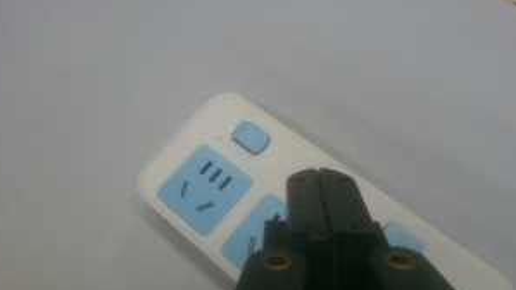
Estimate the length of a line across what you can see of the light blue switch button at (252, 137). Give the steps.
Actual span: about 1.8 cm
Edge pixels: (238, 126), (265, 148)
Span in pixels = sqrt((265 - 238)^2 + (148 - 126)^2) = 35 px
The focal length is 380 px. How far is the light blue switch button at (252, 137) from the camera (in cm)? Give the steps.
Distance from the camera = focal length * actual span / span in pixels = 380 * 1.8 / 35 = 19.5 cm
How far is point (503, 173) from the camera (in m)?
0.208
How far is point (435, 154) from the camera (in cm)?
21.4
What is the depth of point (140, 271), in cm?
18.9
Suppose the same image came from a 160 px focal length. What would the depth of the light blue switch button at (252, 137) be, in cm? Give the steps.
Distance from the camera = focal length * actual span / span in pixels = 160 * 1.8 / 35 = 8.2 cm
